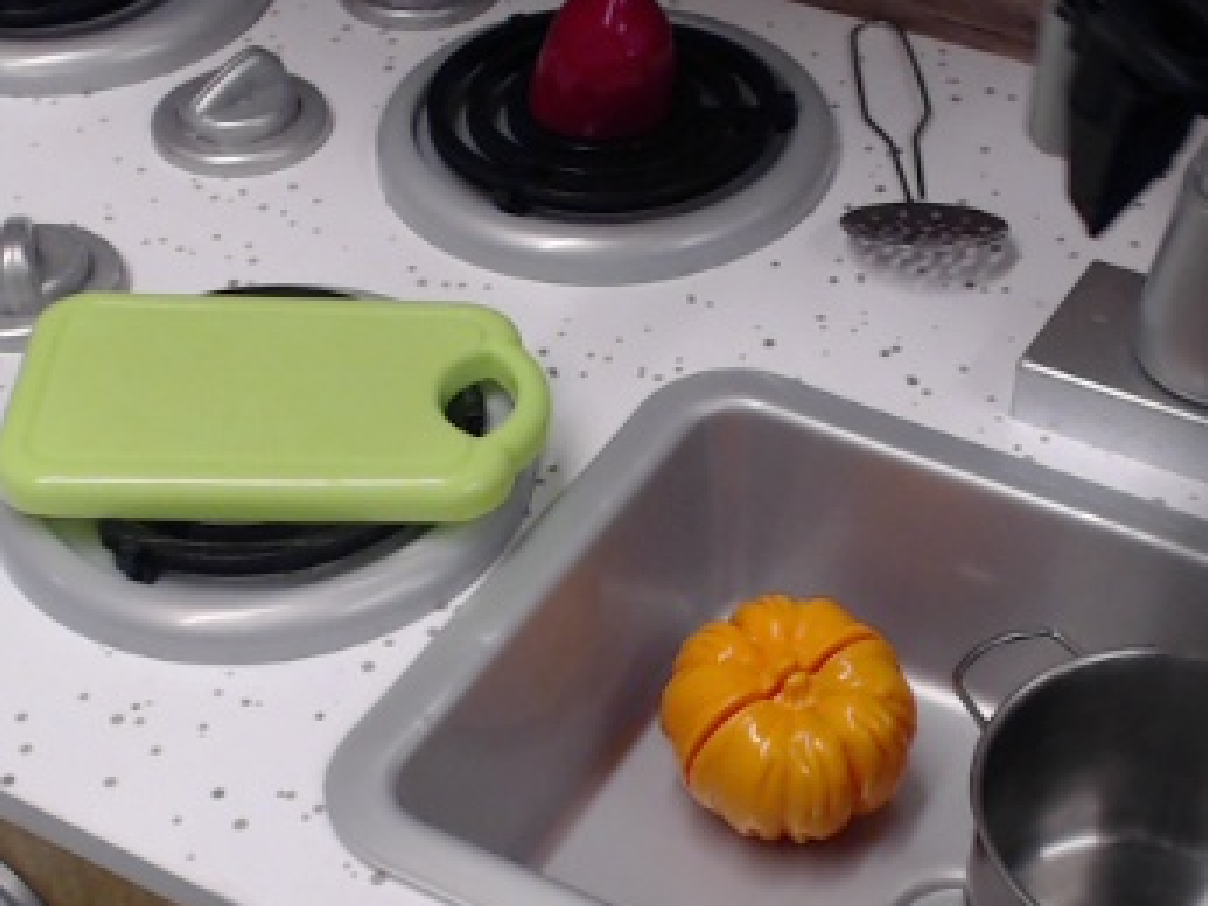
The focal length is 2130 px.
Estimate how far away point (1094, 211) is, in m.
0.413
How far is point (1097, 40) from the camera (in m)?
0.374
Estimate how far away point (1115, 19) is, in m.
0.374
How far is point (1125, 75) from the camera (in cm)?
37.5
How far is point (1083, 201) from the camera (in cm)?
41.2
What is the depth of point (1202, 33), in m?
0.377
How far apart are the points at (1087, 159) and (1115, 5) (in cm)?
3.4
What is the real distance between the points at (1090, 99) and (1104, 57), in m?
0.012
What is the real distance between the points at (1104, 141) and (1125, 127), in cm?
0.8
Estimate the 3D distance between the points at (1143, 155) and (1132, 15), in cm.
3.8
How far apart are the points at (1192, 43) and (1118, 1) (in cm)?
1.5
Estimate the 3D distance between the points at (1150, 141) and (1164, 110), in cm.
0.8
